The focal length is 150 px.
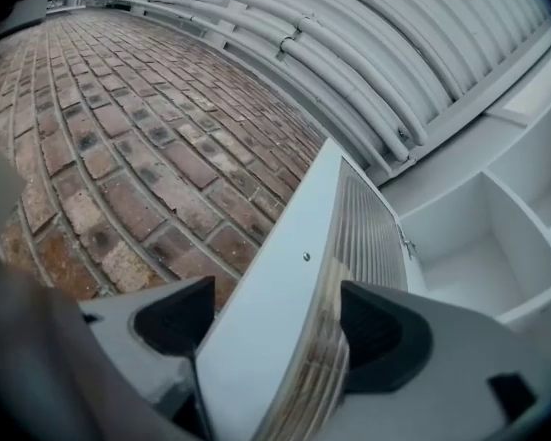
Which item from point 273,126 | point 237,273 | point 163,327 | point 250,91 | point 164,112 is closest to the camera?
point 163,327

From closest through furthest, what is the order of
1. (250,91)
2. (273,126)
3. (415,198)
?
(273,126), (250,91), (415,198)

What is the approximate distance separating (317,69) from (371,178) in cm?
82.6

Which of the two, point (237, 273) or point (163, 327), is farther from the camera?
point (237, 273)

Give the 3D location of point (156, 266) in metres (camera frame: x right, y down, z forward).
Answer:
(-0.145, 0.059, 0.157)

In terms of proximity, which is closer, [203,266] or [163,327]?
[163,327]

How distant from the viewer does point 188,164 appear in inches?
9.21

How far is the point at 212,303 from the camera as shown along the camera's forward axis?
8.4 cm

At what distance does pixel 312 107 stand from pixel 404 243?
34.97 inches

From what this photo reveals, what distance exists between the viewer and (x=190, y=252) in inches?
7.41

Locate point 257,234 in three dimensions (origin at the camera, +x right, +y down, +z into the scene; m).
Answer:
(-0.031, 0.024, 0.259)

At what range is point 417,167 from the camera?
0.78m

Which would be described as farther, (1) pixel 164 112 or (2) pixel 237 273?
(1) pixel 164 112

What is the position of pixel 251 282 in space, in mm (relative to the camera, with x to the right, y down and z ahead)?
(-16, 40, 95)

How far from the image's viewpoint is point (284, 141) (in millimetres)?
458

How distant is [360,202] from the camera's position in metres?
0.24

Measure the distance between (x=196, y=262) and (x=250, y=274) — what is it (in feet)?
0.42

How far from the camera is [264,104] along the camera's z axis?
52.2 centimetres

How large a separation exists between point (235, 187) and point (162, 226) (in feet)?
0.46

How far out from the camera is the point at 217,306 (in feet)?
0.58

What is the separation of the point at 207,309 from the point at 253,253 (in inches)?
6.38

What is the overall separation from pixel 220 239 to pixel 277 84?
1.00 metres

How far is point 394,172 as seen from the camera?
2.428 ft
